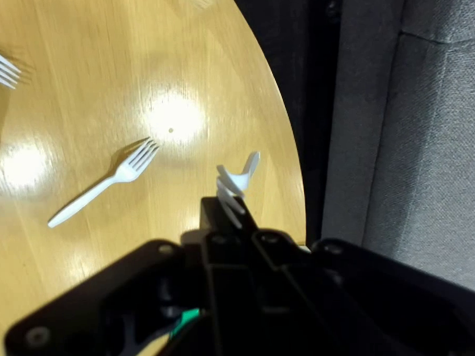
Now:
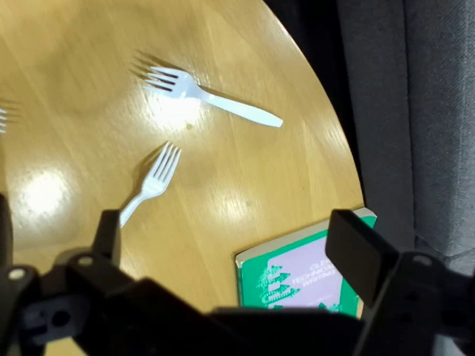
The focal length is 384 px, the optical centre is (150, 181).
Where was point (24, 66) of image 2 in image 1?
[46, 39]
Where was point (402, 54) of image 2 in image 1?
[379, 125]
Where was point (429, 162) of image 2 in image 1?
[378, 227]
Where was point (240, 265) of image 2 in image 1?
hidden
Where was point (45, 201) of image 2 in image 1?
[30, 159]
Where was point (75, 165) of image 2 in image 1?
[65, 134]
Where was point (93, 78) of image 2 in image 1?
[101, 65]
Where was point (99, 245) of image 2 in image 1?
on the gripper
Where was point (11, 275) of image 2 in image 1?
on the gripper
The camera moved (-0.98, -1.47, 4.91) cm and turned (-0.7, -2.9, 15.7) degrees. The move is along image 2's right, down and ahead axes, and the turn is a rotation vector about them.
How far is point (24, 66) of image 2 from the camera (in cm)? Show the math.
Same point in image 1: (46, 39)
Lens distortion: small
Corrected for the turn = (46, 39) rotated by (0.7, 2.9, -15.7) degrees = (31, 66)
Disparity in x = 31 − 24 = 7 px, too small to triangulate
Depth ≈ 28.1 cm
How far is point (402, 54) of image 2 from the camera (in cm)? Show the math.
Same point in image 1: (379, 125)
Lens distortion: small
Corrected for the turn = (379, 125) rotated by (0.7, 2.9, -15.7) degrees = (381, 54)
Disparity in x = 381 − 402 = -21 px
Pixels from centre = 381 − 150 = 231 px
Depth = (focal length × move right − pixels from centre × move ahead) ÷ disparity = (384 × (-0.98) − 231 × 4.91) ÷ (-21) = (-376.32 − 1134.21) ÷ (-21) = -1510.53 ÷ (-21) = 71.9 cm
